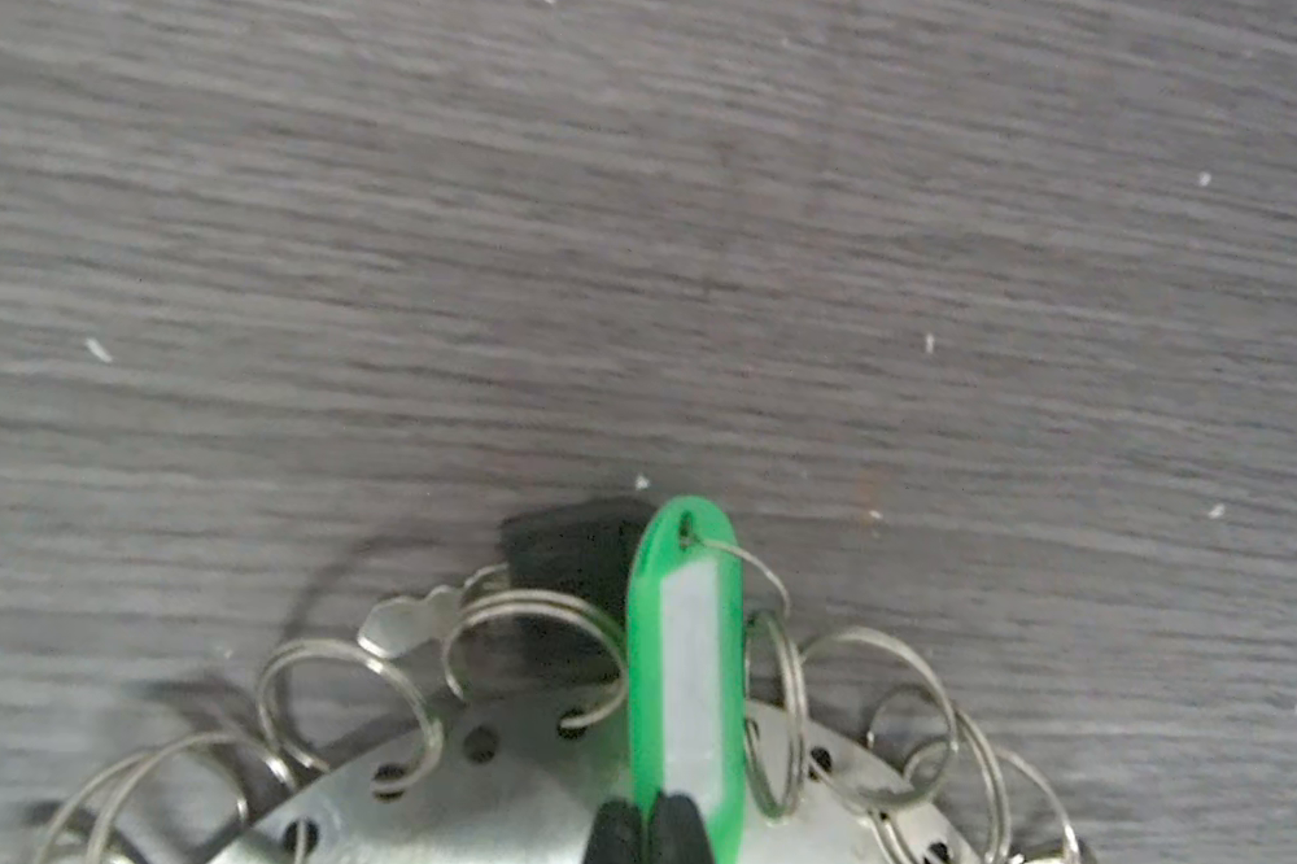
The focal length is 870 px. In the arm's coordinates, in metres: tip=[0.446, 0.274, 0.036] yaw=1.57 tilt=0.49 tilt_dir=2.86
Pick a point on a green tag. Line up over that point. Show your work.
Green tag: at (689, 581)
Where the gripper would land: (618, 777)
Gap right in the picture ~ 0.007 m
Gap up in the picture ~ 0.025 m
Picture right, in the arm's axes = (cos(yaw), sin(yaw)) = (cos(1.57), sin(1.57)) = (0.001, 1.000)
Picture up, in the arm's axes = (-sin(yaw), cos(yaw)) = (-1.000, 0.001)
Move = gap right * picture right + gap up * picture up = 0.007 * (0.001, 1.000) + 0.025 * (-1.000, 0.001) = (-0.025, 0.007) m
Target = tip + move = (0.446, 0.274) + (-0.025, 0.007) = (0.421, 0.281) m
Length of the move = sqrt((-0.025)**2 + 0.007**2) = 0.026 m
Lined up before the move (within 0.02 m)? 0.026 >= 0.02, so no
